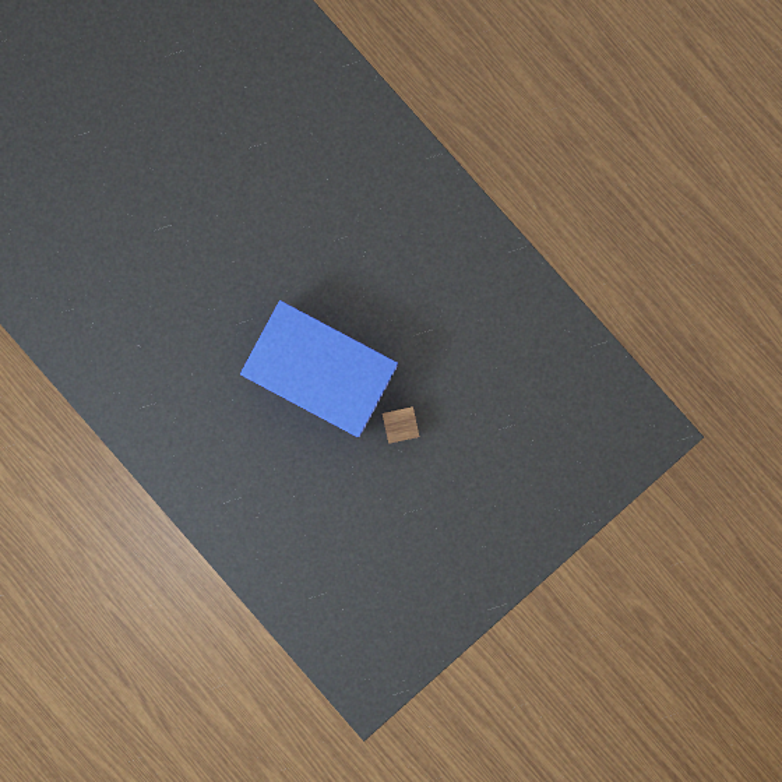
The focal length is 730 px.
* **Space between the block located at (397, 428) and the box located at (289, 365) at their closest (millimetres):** 11 mm
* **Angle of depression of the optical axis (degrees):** 88 deg
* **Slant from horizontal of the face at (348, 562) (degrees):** 0 deg
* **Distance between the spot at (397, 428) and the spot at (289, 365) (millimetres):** 151 mm
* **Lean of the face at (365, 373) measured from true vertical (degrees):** 90 deg
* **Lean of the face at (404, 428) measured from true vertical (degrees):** 90 deg
